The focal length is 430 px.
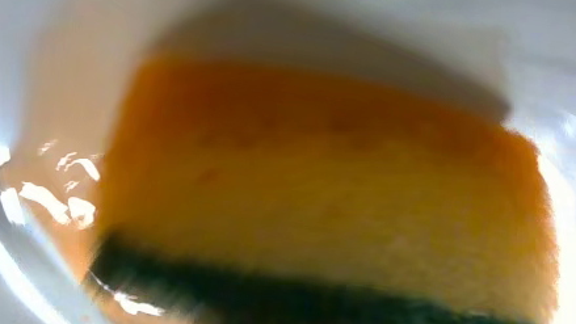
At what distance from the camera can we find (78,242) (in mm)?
94

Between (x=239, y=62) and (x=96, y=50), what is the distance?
0.025m

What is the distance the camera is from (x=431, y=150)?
78mm

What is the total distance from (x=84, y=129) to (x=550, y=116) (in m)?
0.085

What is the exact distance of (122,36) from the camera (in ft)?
0.233

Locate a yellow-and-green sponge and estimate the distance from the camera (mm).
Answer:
[341,230], 71 mm

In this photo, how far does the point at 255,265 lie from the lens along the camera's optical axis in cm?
6.9

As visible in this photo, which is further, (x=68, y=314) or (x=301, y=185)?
(x=68, y=314)

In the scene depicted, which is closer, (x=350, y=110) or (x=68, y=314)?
(x=350, y=110)

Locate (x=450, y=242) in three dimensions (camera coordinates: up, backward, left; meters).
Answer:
(-0.014, -0.074, -0.028)

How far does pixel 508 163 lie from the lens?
0.265 feet

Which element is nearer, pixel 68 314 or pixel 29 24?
pixel 29 24

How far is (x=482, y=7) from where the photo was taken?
66 mm

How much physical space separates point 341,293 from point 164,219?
32 mm

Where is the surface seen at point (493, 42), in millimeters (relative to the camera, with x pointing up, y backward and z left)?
(19, -70, -32)

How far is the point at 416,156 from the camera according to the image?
7.7cm

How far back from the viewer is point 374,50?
0.071 metres

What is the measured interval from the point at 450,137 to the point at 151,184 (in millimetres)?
54
